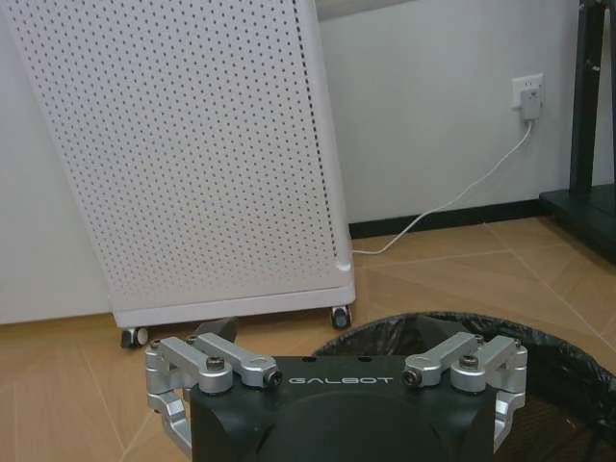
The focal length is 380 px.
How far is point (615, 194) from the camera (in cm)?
102.8
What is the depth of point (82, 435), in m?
0.648
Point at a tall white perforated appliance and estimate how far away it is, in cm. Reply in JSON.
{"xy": [187, 111], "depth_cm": 69.8}
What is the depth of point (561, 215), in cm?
101.4
